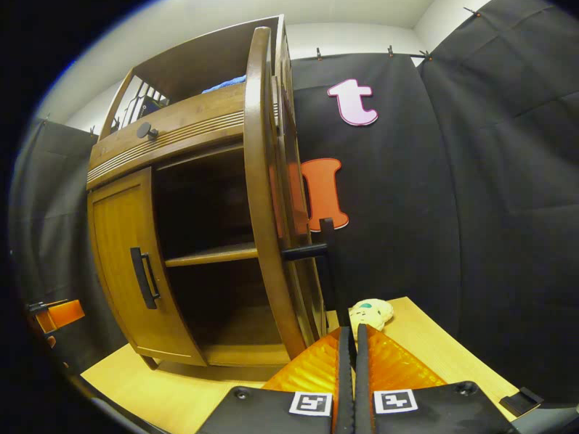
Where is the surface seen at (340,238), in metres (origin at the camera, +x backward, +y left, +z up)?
(-0.979, -0.218, -0.105)

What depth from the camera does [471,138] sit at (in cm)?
67.3

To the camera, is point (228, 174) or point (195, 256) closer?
point (195, 256)

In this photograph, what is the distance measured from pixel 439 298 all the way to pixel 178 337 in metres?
1.049

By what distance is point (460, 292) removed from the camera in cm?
80.0

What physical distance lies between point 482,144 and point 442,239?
503 mm

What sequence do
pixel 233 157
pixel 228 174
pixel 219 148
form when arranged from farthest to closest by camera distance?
1. pixel 228 174
2. pixel 233 157
3. pixel 219 148

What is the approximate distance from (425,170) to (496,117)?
1.416 ft

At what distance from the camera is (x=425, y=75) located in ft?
2.921

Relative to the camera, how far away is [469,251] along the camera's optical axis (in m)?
0.746

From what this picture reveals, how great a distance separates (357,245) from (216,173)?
2.178 feet

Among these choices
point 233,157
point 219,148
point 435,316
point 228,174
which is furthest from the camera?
point 435,316

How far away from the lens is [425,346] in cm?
45.2

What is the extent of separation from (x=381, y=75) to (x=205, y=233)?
1195 millimetres

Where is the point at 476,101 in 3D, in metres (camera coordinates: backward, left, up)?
(-0.595, -0.697, 0.558)

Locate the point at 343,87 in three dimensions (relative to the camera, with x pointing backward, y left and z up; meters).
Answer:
(-0.968, -0.223, 0.737)

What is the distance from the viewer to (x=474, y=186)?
2.314 ft

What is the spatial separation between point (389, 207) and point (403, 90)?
2.330 ft

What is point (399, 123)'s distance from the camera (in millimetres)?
912

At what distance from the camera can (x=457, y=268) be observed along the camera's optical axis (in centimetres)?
81.5

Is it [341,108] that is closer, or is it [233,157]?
[233,157]

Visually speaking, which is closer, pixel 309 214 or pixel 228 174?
pixel 228 174

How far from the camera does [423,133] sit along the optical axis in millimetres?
881
